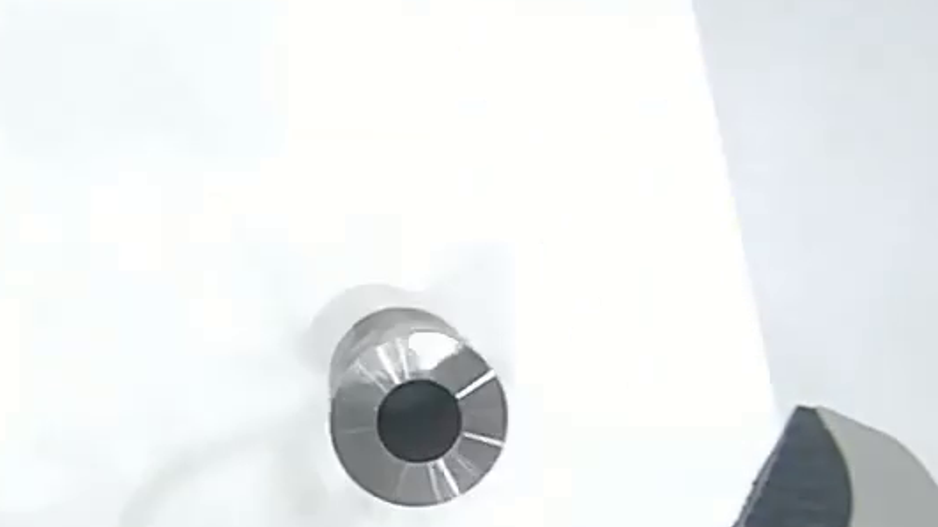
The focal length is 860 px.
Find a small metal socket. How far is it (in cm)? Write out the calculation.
Location: (416, 409)
Endpoints: (330, 407), (507, 407)
Span in pixels = 507 - 330 = 177 px
True span ~ 3.8 cm
Distance from the camera = focal length * true span / span in pixels = 860 * 3.8 / 177 = 18.5 cm
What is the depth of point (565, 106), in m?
0.22
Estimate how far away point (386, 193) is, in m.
0.23
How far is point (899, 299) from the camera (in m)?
0.82
